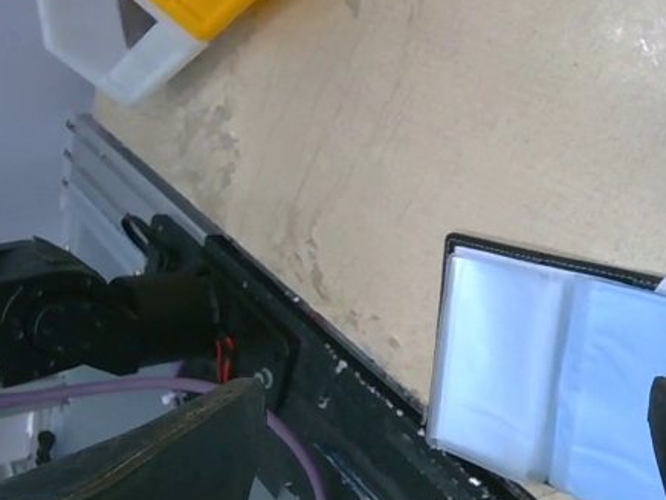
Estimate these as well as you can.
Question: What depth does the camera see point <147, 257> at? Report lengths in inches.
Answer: 22.7in.

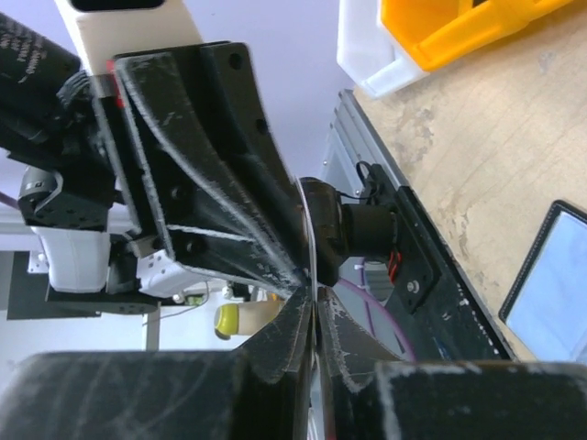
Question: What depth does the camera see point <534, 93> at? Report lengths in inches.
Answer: 11.1in.

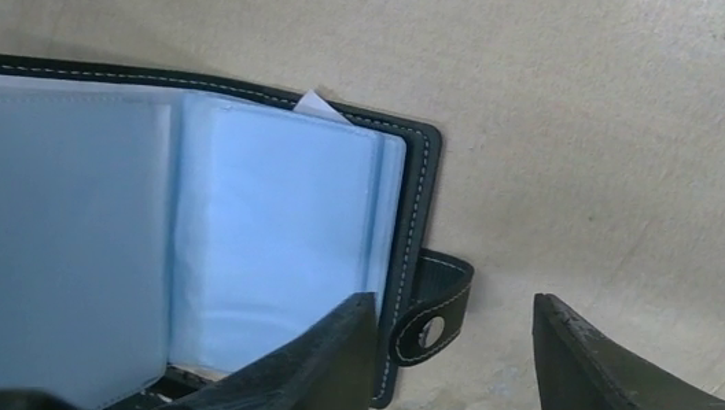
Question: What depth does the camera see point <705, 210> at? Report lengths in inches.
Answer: 6.4in.

